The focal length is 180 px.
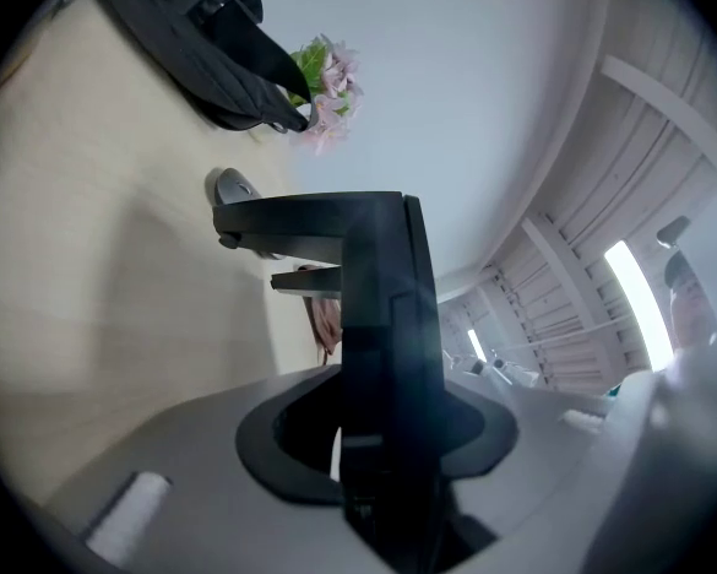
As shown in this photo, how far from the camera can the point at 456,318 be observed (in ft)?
12.769

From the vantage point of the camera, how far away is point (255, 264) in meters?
0.157

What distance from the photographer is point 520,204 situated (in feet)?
4.557

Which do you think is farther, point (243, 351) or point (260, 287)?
point (260, 287)

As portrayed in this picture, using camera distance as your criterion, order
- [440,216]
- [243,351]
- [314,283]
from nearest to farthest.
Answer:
[243,351]
[314,283]
[440,216]

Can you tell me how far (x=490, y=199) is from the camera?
1308mm

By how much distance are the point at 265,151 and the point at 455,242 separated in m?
2.010

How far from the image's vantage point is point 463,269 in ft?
8.822

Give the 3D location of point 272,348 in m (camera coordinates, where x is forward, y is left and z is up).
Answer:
(0.143, 0.071, -0.051)

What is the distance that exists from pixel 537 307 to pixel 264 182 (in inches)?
126.14

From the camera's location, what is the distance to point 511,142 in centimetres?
80.2

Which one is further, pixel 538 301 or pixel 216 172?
pixel 538 301

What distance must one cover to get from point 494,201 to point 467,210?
308 millimetres

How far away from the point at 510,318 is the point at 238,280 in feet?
11.651

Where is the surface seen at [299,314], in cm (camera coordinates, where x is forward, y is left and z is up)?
(21.9, 7.1, -3.4)

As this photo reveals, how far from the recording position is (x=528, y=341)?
7.476ft

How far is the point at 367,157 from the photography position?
837 millimetres
